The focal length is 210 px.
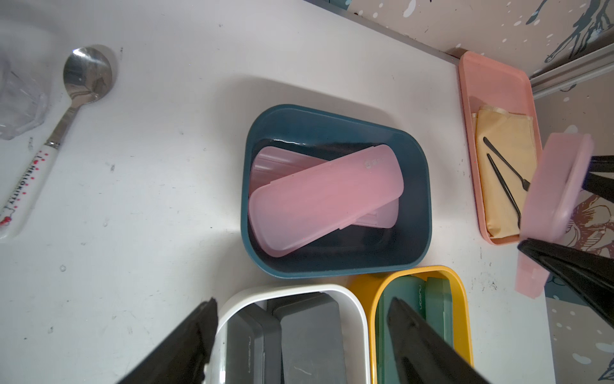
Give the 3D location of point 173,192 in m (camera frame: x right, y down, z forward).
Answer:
(-0.141, 0.005, 0.235)

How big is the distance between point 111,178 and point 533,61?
884 millimetres

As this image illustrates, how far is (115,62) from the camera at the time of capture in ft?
0.75

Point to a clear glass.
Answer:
(17, 100)

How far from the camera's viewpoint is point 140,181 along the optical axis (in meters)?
0.23

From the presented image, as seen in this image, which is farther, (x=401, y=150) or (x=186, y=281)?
(x=401, y=150)

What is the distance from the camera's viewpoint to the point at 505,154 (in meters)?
0.48

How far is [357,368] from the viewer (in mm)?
235

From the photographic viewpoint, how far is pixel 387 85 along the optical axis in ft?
1.24

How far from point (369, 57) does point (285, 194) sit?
28.5 cm

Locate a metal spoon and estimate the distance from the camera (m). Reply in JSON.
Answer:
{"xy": [88, 76], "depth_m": 0.203}

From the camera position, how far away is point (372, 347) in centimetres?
22.9

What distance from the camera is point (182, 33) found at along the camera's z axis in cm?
25.8

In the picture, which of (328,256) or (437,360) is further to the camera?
(328,256)

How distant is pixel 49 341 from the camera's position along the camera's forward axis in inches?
7.33

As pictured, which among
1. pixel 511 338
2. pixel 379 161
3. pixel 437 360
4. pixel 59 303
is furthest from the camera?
pixel 511 338

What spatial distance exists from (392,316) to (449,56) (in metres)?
0.58

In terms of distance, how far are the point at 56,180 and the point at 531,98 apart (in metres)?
0.90

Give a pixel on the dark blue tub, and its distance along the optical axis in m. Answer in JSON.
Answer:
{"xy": [332, 120], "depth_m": 0.255}

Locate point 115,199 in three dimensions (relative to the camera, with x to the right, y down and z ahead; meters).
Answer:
(-0.188, 0.011, 0.215)
